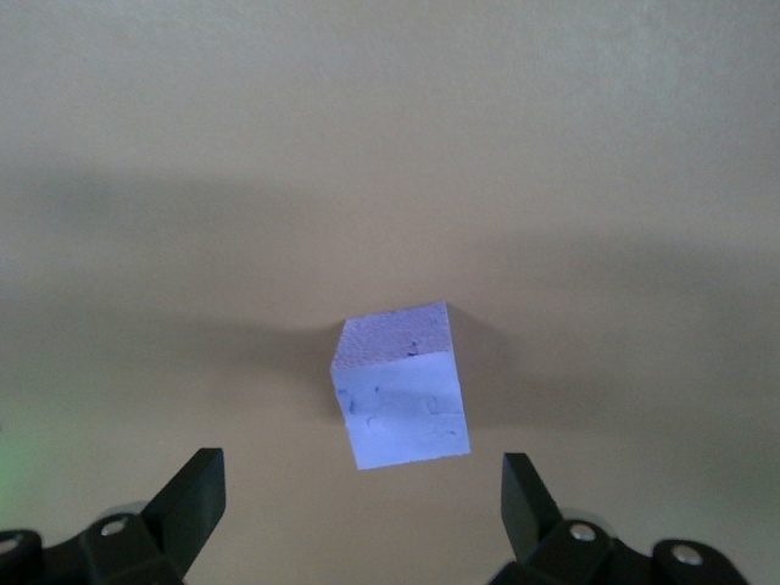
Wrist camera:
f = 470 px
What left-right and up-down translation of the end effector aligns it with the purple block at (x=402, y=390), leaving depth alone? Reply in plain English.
Move 14 mm to the right and 13 mm up.
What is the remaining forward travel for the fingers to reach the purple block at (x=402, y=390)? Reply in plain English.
The purple block at (x=402, y=390) is 60 mm ahead.
